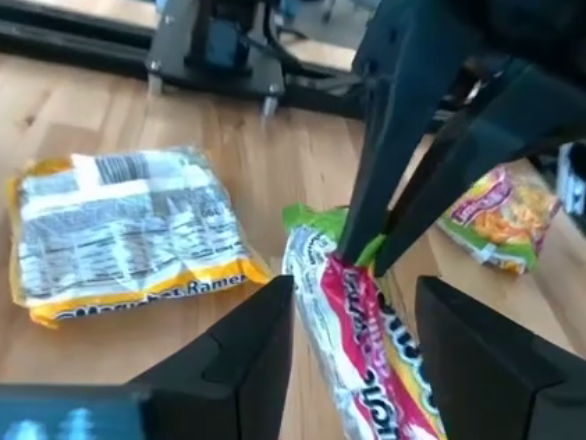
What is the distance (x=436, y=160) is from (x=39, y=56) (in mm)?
401

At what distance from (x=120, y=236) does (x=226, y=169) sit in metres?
0.13

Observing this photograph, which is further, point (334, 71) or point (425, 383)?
point (334, 71)

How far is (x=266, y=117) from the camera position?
1.429 ft

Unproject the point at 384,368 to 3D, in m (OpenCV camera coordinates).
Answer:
(0.029, 0.046, 0.139)

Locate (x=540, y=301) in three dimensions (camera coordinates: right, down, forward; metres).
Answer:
(0.195, 0.064, 0.341)

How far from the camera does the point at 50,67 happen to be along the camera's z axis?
407 millimetres

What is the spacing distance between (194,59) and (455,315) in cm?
40.5

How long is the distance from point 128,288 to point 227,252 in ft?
0.19

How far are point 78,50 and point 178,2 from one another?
158 mm

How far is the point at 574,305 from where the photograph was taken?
0.35 meters

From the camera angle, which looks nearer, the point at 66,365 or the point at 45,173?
the point at 66,365

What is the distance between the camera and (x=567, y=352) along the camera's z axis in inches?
2.63

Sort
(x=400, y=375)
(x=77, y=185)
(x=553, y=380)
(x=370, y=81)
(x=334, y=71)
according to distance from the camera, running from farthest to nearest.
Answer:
(x=334, y=71) > (x=77, y=185) > (x=370, y=81) > (x=400, y=375) > (x=553, y=380)

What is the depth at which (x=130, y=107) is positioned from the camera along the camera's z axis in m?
0.39

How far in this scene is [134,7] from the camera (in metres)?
0.52

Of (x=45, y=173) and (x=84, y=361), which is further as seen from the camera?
(x=45, y=173)

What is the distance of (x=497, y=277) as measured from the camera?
348 millimetres

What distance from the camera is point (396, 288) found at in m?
0.32

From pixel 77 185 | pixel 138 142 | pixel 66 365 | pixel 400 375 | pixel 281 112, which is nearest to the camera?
pixel 400 375

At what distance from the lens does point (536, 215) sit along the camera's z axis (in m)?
0.36

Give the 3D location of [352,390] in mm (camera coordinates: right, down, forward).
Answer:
(19, 53, 139)

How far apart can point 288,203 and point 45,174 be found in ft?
0.54
